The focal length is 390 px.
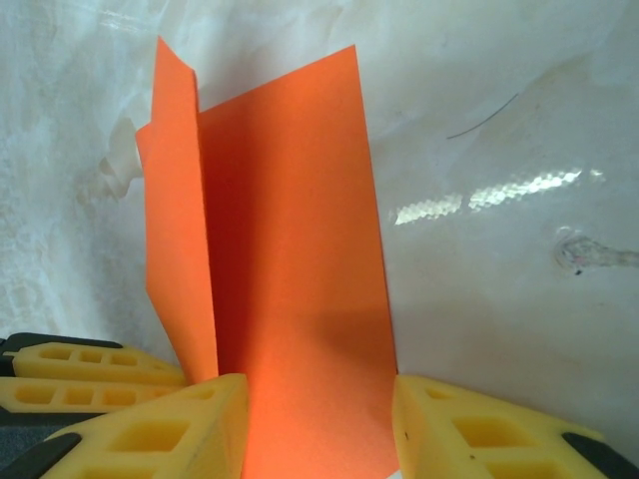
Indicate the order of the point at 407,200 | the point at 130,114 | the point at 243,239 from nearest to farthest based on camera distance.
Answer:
the point at 407,200
the point at 243,239
the point at 130,114

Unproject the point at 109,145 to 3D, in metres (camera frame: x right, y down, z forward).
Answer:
(-0.088, -0.041, 0.164)

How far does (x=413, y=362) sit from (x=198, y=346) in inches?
3.06

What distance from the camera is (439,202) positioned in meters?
0.079

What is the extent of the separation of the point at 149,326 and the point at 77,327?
0.096m

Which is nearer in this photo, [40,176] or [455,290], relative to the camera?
[455,290]

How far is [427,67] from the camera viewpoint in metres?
0.076

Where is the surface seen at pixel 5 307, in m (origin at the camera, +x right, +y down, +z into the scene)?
(-0.285, 0.058, 0.352)

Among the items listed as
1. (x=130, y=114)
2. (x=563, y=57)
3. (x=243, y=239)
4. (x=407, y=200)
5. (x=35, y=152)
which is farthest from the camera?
(x=35, y=152)

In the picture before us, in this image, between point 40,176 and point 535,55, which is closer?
point 535,55

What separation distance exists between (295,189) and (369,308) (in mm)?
36

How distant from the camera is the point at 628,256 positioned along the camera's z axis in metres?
0.061

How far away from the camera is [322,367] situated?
0.106m

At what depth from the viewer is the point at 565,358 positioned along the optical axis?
6.9 centimetres

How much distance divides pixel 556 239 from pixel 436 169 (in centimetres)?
2.5

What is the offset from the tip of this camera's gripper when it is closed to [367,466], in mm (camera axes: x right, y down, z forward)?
(12, 23, 8)

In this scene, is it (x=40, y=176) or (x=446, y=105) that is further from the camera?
(x=40, y=176)

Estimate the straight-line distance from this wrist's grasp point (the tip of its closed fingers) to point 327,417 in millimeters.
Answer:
19

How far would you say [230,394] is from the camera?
0.078 meters

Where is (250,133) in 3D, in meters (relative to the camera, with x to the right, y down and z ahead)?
(-0.019, -0.031, 0.109)

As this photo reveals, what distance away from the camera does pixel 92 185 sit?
0.594 feet

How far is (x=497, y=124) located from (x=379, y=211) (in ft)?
0.097

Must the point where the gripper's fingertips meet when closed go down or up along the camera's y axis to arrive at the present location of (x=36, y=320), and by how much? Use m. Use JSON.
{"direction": "down", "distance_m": 0.023}

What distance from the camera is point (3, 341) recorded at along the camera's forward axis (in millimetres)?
144

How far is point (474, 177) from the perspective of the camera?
74 millimetres

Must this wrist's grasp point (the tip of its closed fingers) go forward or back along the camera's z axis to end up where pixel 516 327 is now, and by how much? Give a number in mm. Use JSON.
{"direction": "back", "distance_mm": 19}

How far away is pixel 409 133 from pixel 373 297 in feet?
0.125
